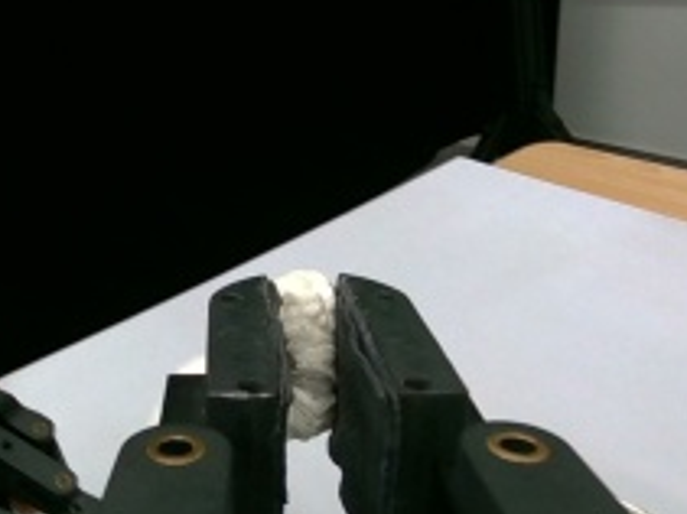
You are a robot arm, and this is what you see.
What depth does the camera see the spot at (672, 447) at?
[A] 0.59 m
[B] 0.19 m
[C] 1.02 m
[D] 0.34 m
[D] 0.34 m
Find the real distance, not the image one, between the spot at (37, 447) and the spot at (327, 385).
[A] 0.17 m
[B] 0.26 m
[A] 0.17 m
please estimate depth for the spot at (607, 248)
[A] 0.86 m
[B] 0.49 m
[B] 0.49 m
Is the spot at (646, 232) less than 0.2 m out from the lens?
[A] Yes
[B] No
[B] No
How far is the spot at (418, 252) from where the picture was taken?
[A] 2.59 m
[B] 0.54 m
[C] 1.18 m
[B] 0.54 m
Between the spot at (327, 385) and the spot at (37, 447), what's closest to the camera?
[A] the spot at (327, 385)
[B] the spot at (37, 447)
[A] the spot at (327, 385)
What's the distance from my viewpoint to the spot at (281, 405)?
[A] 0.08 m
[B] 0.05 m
[A] 0.08 m
